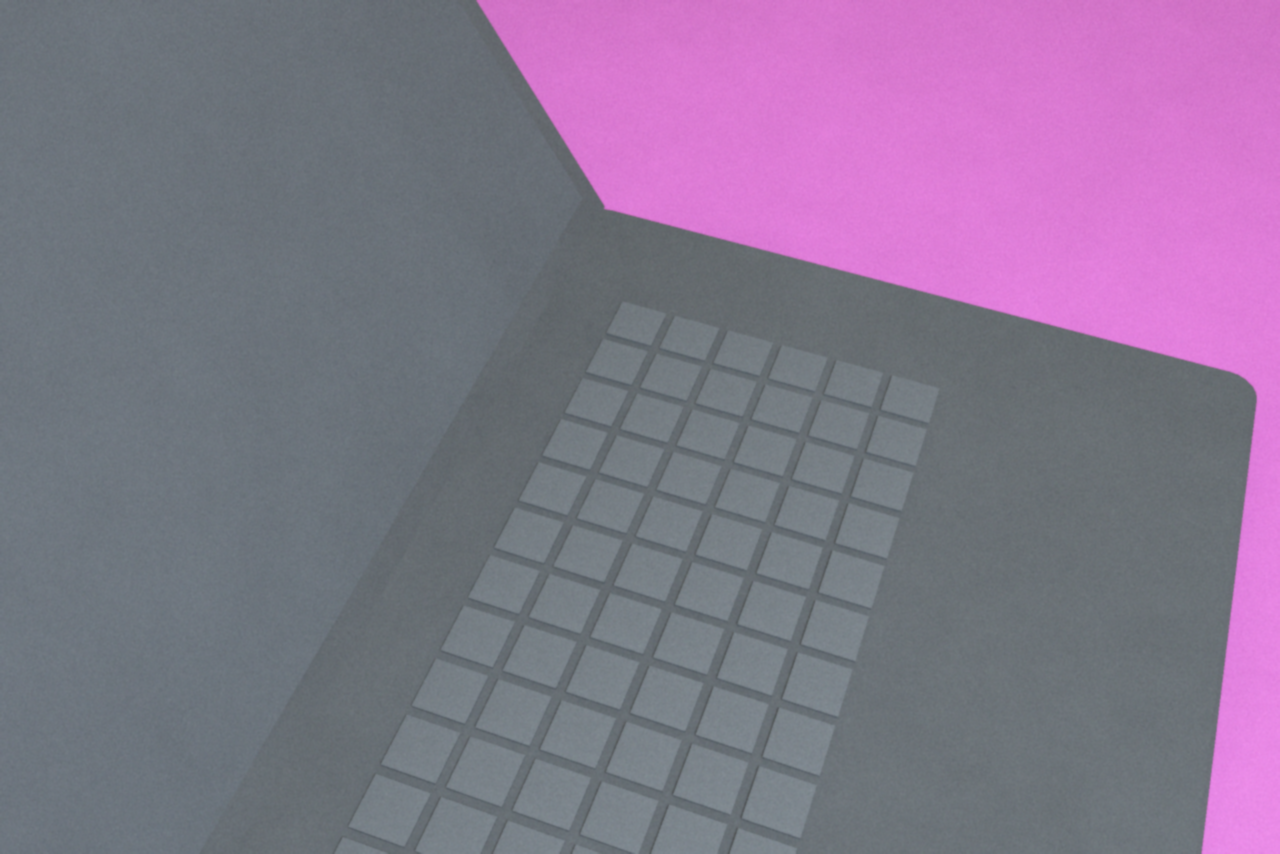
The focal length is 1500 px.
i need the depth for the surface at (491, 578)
approximately 441 millimetres
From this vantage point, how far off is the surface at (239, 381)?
approximately 402 millimetres
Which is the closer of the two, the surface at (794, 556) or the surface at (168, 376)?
the surface at (168, 376)
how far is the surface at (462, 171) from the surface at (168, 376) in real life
approximately 139 millimetres
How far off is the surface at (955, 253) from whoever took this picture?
approximately 556 millimetres
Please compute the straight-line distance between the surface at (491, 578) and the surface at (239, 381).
approximately 93 millimetres
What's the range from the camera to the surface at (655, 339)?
approximately 507 millimetres
